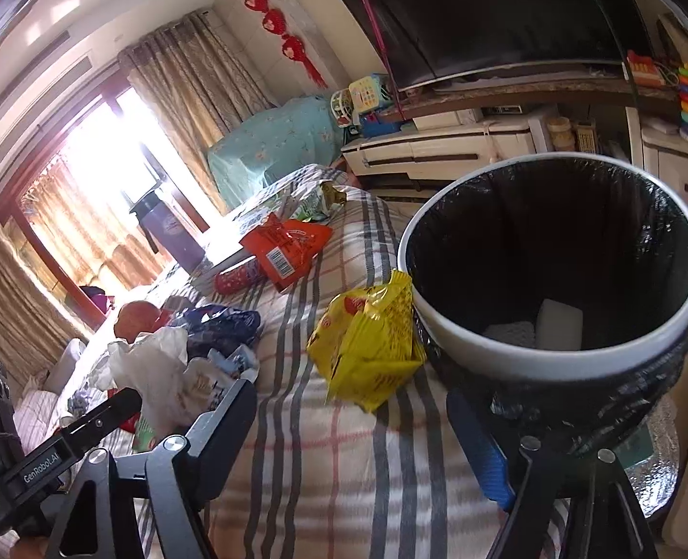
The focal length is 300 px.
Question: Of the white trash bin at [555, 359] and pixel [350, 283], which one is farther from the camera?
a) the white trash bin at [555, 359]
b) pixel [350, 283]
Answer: b) pixel [350, 283]

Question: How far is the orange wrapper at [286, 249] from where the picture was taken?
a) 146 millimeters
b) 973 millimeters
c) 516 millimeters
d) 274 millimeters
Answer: d) 274 millimeters

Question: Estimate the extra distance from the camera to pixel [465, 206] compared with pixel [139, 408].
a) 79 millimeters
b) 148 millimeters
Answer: a) 79 millimeters

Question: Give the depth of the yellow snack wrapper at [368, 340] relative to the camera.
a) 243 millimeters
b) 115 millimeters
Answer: b) 115 millimeters

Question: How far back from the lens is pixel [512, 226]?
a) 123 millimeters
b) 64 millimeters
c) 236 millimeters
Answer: c) 236 millimeters

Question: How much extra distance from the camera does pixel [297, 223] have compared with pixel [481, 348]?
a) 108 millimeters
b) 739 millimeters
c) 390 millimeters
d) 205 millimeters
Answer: d) 205 millimeters

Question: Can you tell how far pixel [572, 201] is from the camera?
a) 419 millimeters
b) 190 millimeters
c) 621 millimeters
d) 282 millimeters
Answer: b) 190 millimeters

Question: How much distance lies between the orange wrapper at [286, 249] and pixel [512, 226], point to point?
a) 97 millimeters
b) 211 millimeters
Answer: b) 211 millimeters

